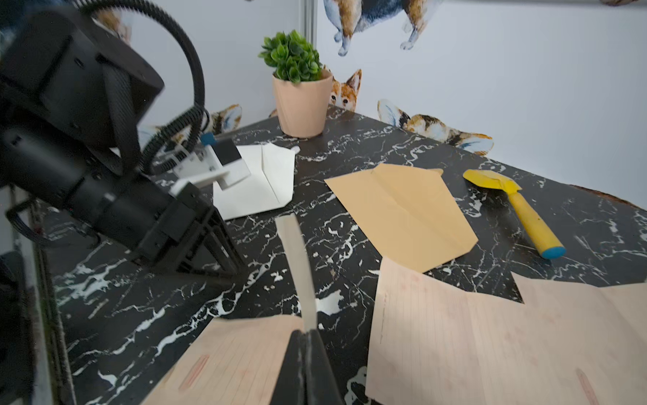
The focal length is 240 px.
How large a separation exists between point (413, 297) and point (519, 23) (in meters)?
0.498

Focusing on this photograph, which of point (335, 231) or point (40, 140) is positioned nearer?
point (40, 140)

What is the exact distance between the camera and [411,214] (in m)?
0.395

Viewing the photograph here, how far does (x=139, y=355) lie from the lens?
0.727 ft

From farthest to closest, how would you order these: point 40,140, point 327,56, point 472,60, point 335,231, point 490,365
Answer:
point 327,56
point 472,60
point 335,231
point 490,365
point 40,140

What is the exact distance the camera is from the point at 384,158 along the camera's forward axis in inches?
21.01

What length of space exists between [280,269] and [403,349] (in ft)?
0.515

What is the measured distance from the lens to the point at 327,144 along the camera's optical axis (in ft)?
1.871

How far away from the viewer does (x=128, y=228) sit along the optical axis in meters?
0.170

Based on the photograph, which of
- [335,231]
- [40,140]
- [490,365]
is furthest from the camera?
[335,231]

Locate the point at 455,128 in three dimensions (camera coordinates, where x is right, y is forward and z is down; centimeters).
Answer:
(30.7, 59.4, -16.1)

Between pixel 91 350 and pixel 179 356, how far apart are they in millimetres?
87

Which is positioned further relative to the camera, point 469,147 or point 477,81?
point 469,147

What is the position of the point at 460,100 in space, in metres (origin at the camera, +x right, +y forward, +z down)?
(0.303, 0.565, -0.212)

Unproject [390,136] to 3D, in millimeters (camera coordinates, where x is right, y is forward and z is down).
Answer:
(163, 614, -151)

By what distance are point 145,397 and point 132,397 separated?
11 mm

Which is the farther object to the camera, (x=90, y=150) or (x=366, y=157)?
(x=366, y=157)

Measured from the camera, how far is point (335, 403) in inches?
2.44

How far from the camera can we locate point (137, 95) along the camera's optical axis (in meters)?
0.146

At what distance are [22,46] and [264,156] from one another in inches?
15.70

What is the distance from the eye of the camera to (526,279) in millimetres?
314

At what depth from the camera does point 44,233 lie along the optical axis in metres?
0.325

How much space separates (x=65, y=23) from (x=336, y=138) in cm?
50.9
